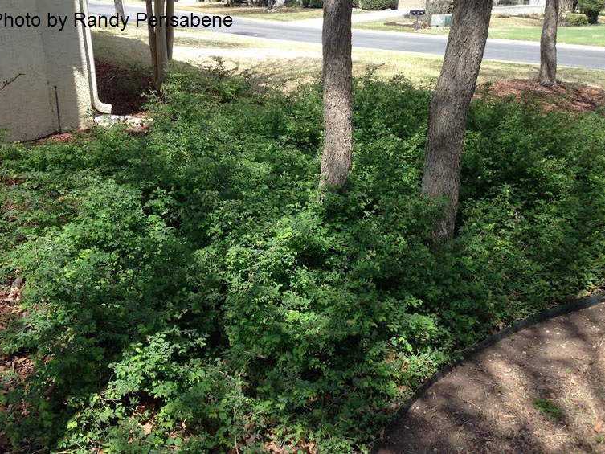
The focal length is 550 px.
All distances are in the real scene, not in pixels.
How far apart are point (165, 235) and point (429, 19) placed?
98.5 ft

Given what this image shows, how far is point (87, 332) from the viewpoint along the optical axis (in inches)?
162

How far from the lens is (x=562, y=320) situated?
218 inches

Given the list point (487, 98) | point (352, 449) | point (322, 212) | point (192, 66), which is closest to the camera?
point (352, 449)

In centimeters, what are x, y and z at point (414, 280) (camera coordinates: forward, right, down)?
(502, 103, 48)

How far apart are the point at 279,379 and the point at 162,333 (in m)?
0.95

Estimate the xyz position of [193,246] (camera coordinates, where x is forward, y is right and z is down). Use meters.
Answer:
(5.32, -1.06, 0.19)

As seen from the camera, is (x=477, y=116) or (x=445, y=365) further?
(x=477, y=116)

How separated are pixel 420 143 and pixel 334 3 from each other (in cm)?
228

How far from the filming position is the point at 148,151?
21.9 feet

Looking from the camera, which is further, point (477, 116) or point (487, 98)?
point (487, 98)

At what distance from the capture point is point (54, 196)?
629 cm

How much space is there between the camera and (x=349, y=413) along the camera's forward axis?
400 centimetres

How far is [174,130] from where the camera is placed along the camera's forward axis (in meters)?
8.07

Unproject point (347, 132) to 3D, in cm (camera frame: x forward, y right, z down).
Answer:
(636, 52, -110)

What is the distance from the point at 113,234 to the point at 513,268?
4.09 metres

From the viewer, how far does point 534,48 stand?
2327 cm

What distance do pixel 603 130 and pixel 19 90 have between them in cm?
876

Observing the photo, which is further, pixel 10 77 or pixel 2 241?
pixel 10 77

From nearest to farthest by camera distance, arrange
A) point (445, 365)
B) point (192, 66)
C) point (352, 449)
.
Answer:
point (352, 449)
point (445, 365)
point (192, 66)

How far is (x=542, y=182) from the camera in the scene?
687cm

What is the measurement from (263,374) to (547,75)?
41.3 ft

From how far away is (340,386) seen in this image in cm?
427
